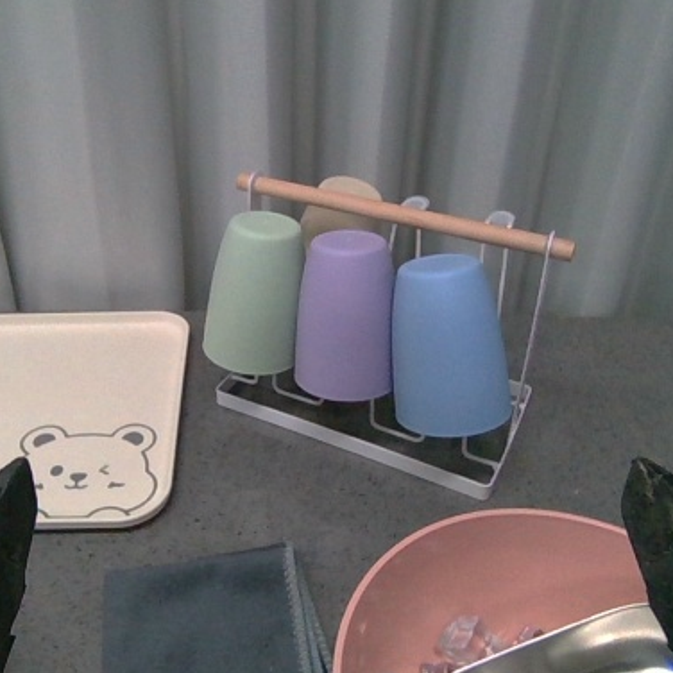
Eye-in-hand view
measured fingertip distance to the metal scoop @ column 525, row 652	0.29 m
L/R of the grey cloth @ column 210, row 647 w.r.t. gripper	Left
required vertical fingertip shift to the grey cloth @ column 210, row 647, wrist frame	Down by 0.29 m
